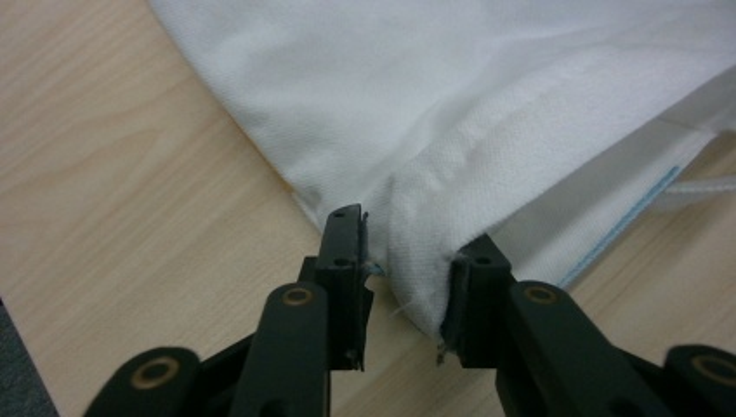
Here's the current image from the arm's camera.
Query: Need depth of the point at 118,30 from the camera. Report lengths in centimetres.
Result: Roughly 17.3 cm.
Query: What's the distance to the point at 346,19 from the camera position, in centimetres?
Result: 15.4 cm or so.
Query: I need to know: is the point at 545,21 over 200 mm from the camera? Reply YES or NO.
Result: NO
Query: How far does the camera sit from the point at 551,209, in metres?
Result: The point at 551,209 sits about 0.114 m away.
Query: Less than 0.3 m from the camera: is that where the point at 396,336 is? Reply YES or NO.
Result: YES
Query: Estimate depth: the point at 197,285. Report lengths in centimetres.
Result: Its depth is about 13.9 cm.
